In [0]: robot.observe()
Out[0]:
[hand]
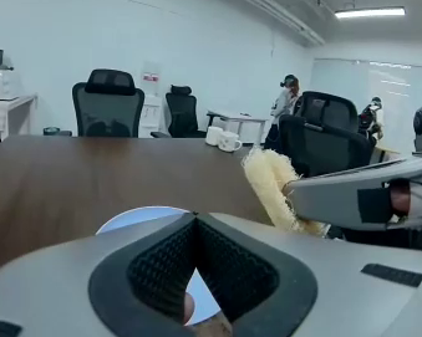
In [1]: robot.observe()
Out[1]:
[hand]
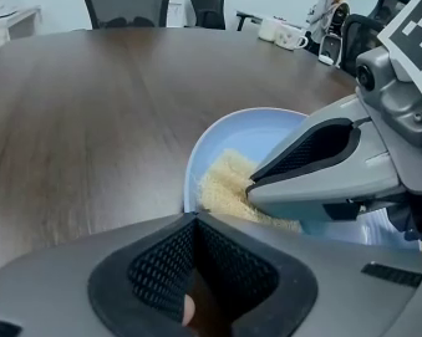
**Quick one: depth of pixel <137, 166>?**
I'd estimate 18 cm.

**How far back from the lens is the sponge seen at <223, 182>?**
Looks like 15 cm.

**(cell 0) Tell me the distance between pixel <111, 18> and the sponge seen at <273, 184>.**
Roughly 319 cm.

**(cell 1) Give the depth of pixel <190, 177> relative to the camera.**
It's about 14 cm away.

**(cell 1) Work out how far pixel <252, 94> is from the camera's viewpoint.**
Its depth is about 32 cm.

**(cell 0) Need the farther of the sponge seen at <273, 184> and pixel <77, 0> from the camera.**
Pixel <77, 0> sits farther back.

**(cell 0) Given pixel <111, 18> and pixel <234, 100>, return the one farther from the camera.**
I'd go with pixel <234, 100>.

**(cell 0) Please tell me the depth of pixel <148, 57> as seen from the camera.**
The depth is 252 cm.

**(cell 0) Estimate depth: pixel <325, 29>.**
Around 459 cm.

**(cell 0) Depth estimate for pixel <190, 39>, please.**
Looks like 280 cm.

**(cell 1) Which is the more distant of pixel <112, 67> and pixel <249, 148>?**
Farther: pixel <112, 67>

